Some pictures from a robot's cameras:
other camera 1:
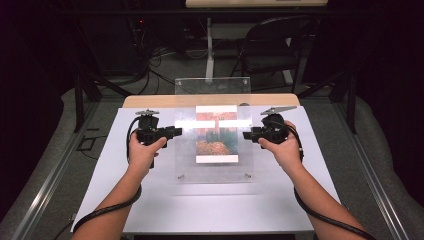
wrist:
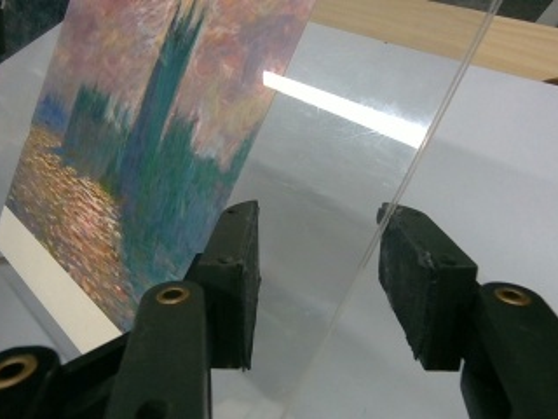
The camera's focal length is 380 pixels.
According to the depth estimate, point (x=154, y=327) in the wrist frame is 2.4 inches from the camera.
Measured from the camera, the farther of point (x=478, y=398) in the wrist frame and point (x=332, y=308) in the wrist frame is point (x=332, y=308) in the wrist frame.
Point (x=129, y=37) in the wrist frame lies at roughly 6.4 inches from the camera.
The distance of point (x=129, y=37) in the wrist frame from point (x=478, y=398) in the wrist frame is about 6.9 inches.
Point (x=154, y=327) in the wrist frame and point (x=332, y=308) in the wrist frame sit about 1.9 inches from each other.
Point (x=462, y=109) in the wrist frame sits 11.0 inches from the camera.
